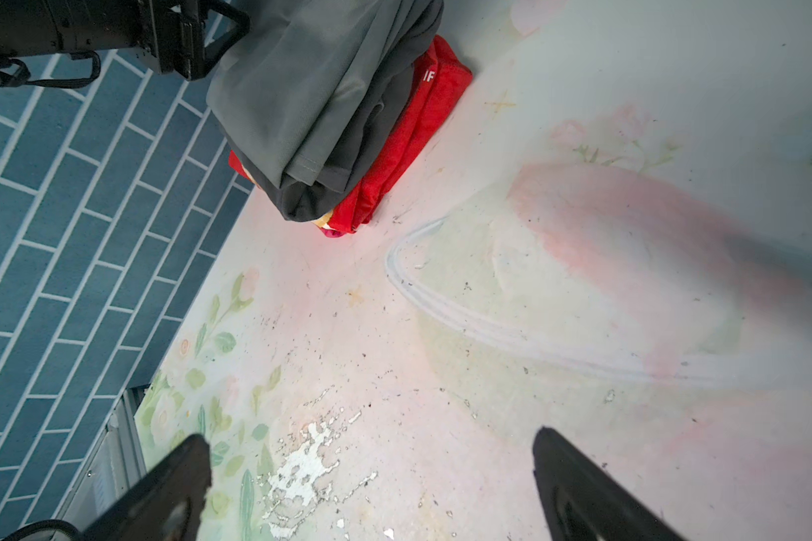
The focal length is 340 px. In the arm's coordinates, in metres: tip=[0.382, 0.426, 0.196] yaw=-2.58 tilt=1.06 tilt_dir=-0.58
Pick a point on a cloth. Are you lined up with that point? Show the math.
Cloth: pixel (442, 76)
Spot straight below the gripper: (520, 436)
Offset right in the picture ≈ -0.003 m
Offset up in the picture ≈ 0.287 m
Picture right, in the arm's axes = (cos(yaw), sin(yaw)) = (cos(-2.58), sin(-2.58)) = (-0.846, -0.533)
Picture up, in the arm's axes = (-sin(yaw), cos(yaw)) = (0.533, -0.846)
Move = offset right × picture right + offset up × picture up = -0.003 × (-0.846, -0.533) + 0.287 × (0.533, -0.846) = (0.156, -0.241) m
Goal = tip + move = (0.382, 0.426) + (0.156, -0.241) = (0.538, 0.185) m
Length of the move = √(0.156² + (-0.241)²) = 0.287 m
Lined up (within 0.02 m)? 0.287 ≥ 0.02, so no
